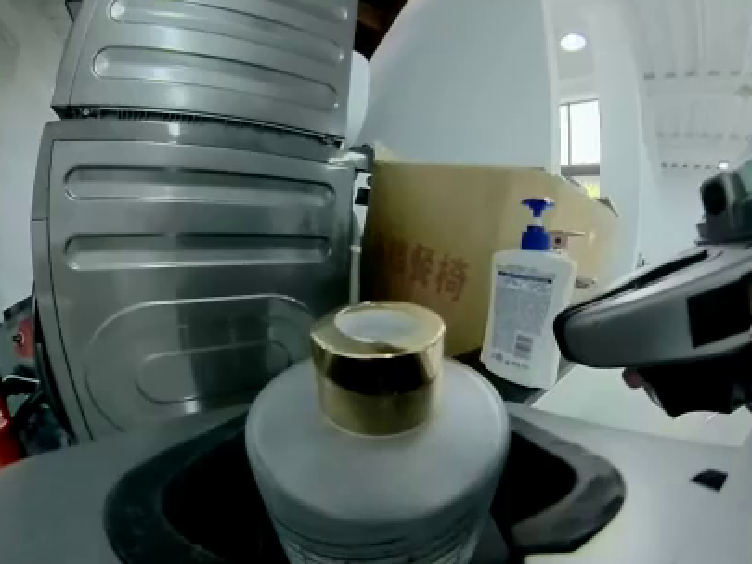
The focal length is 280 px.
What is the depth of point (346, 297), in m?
0.532
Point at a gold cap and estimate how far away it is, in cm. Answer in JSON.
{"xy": [376, 353], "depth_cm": 6.7}
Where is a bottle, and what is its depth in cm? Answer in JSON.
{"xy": [533, 281], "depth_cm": 25.4}
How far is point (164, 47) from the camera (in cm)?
27.7
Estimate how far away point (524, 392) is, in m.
0.258
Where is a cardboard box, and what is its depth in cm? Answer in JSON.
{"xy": [439, 221], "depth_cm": 57.4}
